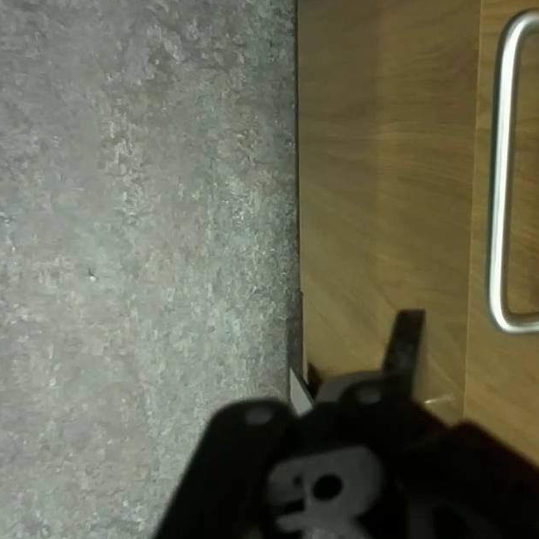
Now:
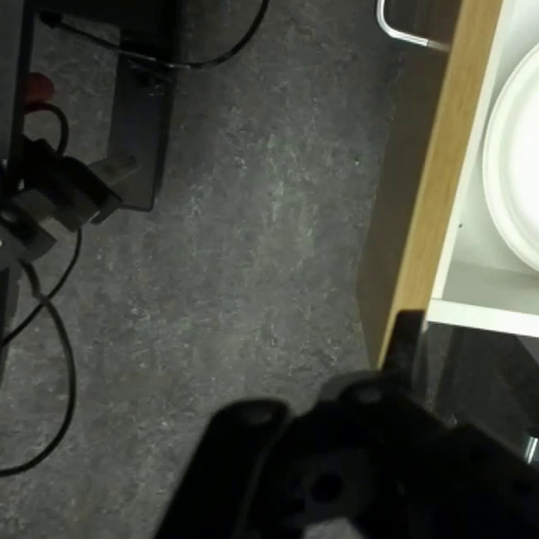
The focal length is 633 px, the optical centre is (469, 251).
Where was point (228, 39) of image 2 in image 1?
out of view
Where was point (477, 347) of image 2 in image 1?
hidden
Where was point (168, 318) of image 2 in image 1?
out of view
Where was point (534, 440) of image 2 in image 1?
out of view
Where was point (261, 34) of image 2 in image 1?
out of view
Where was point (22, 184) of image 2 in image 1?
out of view
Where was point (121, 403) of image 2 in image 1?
out of view
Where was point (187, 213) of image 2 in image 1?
out of view
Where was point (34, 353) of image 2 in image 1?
out of view
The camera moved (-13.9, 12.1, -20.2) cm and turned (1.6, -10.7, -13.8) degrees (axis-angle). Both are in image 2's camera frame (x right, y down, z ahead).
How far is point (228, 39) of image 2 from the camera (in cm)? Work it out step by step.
Same point in image 1: out of view, so can't triangulate
Depth: about 103.9 cm
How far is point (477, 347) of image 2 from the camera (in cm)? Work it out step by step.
Same point in image 1: hidden, so can't triangulate
Depth: about 111.4 cm
